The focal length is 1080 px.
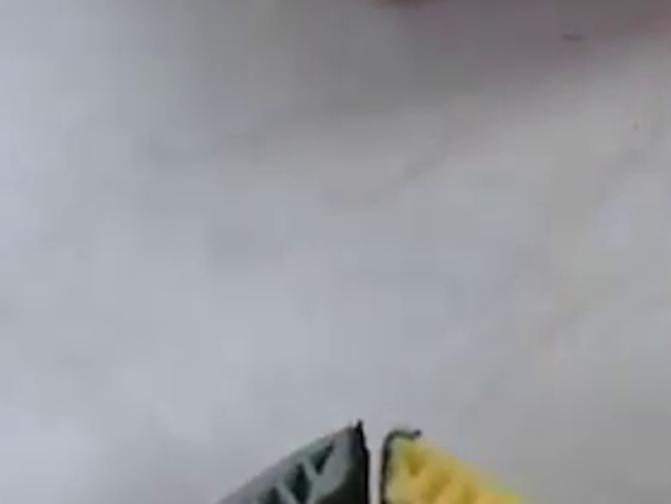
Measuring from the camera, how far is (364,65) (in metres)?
0.195

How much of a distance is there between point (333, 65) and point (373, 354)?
5.5cm

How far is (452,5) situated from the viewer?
7.78 inches

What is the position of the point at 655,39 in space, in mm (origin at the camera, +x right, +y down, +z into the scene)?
(58, -38, 190)

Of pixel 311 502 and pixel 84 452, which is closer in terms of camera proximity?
pixel 311 502

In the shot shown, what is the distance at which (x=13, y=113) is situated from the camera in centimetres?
19.8

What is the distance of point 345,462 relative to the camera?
0.395 ft

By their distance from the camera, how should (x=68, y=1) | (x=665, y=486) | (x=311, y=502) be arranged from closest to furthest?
(x=311, y=502)
(x=665, y=486)
(x=68, y=1)

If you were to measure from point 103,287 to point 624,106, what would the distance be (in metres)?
0.094

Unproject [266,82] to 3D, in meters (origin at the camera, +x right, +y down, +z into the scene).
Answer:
(-0.012, -0.030, 0.195)

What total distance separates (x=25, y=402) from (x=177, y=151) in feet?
0.160

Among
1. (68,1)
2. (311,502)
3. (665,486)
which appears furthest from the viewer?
(68,1)

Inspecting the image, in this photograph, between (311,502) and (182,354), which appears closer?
(311,502)

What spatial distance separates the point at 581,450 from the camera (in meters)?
0.163

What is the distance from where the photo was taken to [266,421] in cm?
17.1

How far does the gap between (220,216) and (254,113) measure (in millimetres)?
20

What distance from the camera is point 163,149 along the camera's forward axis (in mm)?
192

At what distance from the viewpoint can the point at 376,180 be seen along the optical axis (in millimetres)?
185

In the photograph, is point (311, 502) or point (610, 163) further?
point (610, 163)

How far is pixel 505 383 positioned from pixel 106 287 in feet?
0.222

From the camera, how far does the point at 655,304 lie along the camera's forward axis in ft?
0.561

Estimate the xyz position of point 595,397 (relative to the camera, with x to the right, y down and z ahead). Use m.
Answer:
(0.041, 0.023, 0.166)
